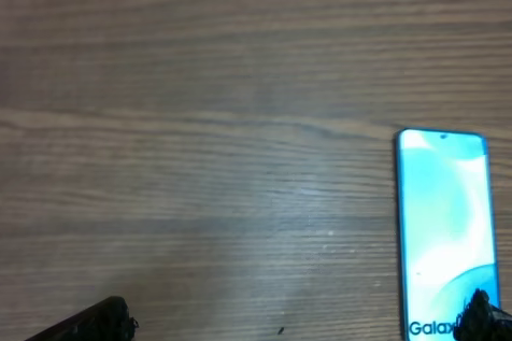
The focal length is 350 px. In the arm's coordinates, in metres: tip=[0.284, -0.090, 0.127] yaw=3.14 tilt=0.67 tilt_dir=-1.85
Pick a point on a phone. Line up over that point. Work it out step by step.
Phone: pixel (443, 162)
Spot straight below the gripper: (254, 282)
Offset right in the picture ≈ 0.138 m
Offset up in the picture ≈ 0.088 m
Picture right, in the arm's axes = (cos(yaw), sin(yaw)) = (cos(3.14), sin(3.14)) = (-1.000, 0.002)
Picture up, in the arm's axes = (-sin(yaw), cos(yaw)) = (-0.002, -1.000)
Move = offset right · picture right + offset up · picture up = 0.138 · (-1.000, 0.002) + 0.088 · (-0.002, -1.000) = (-0.138, -0.088) m
Target = tip + move = (0.284, -0.090) + (-0.138, -0.088) = (0.146, -0.178) m
Distance to move = √((-0.138)² + (-0.088)²) = 0.164 m
Lined up already (within 0.02 m)? 0.164 ≥ 0.02, so no
